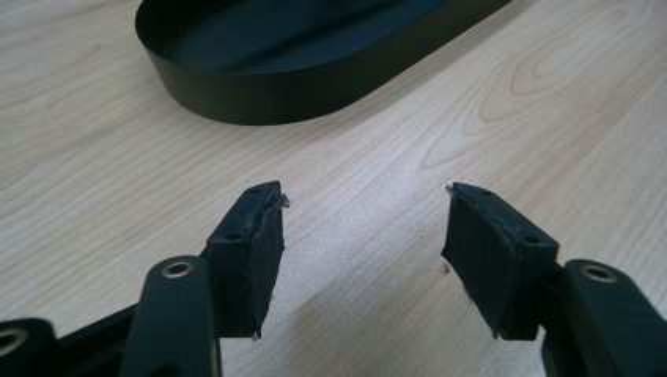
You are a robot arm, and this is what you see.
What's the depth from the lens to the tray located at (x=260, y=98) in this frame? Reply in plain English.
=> Along the camera's viewing axis, the tray located at (x=260, y=98) is 16.3 cm out.
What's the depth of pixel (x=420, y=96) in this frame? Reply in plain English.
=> Along the camera's viewing axis, pixel (x=420, y=96) is 18.5 cm out.
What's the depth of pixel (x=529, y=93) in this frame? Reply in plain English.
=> Along the camera's viewing axis, pixel (x=529, y=93) is 18.3 cm out.
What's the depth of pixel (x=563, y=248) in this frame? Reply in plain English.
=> Along the camera's viewing axis, pixel (x=563, y=248) is 12.8 cm out.
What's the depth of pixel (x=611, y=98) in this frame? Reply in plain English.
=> Along the camera's viewing axis, pixel (x=611, y=98) is 17.7 cm out.
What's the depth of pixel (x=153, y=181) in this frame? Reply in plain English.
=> Along the camera's viewing axis, pixel (x=153, y=181) is 15.8 cm out.
